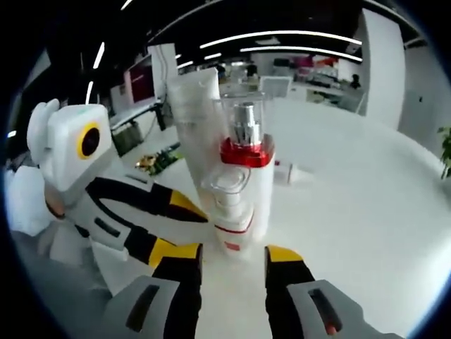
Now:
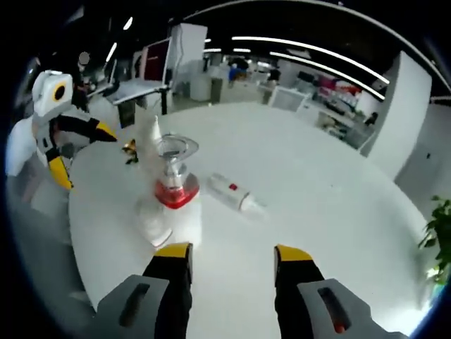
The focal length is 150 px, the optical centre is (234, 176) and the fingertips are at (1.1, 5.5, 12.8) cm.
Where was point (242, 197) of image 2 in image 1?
[288, 170]
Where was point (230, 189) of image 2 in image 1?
[276, 166]
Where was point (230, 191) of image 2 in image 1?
[277, 167]
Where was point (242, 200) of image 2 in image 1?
[290, 173]
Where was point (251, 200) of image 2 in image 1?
[297, 170]
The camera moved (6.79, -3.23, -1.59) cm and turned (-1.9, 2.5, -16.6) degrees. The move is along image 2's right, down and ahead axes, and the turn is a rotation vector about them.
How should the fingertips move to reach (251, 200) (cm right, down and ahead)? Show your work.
Match in image 1: (297, 170)
Lens distortion: too large to triangulate
Estimated depth: about 26.5 cm
Right of the camera: about 3.1 cm
Down from the camera: about 4.4 cm
From the fingertips = (right, down, depth) - fingertips = (3.1, 4.4, 26.5) - (1.1, 5.5, 12.8) = (2.0, -1.1, 13.7) cm
Between the fingers? no
